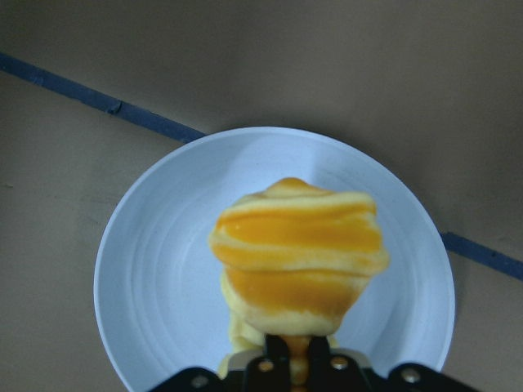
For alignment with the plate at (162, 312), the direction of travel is left.
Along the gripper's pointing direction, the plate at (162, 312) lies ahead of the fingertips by 3.0in.
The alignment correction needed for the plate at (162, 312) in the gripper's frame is 3.0in to the left and 0.9in down.
